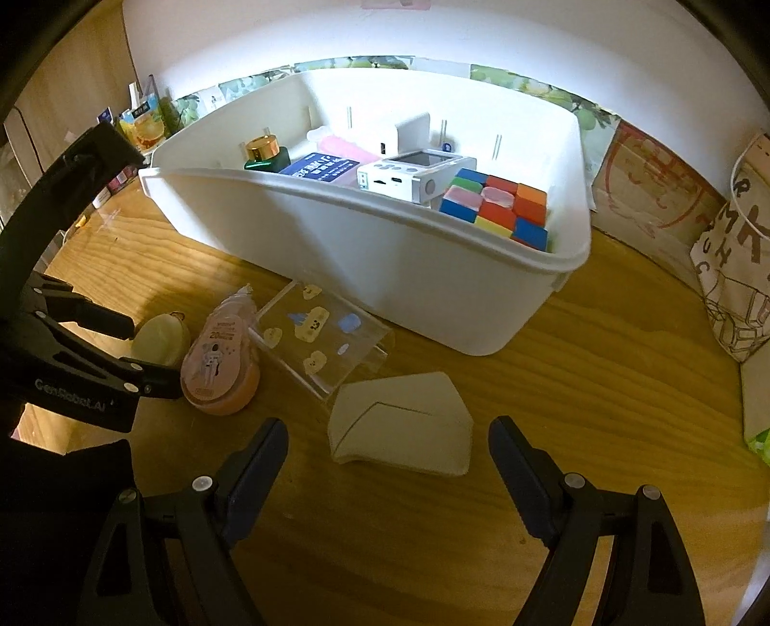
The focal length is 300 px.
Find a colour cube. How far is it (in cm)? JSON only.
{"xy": [496, 207], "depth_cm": 12.7}
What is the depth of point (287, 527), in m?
0.115
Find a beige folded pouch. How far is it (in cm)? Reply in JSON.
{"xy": [402, 424], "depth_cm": 11.6}
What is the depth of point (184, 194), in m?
0.140
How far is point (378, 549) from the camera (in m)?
0.111
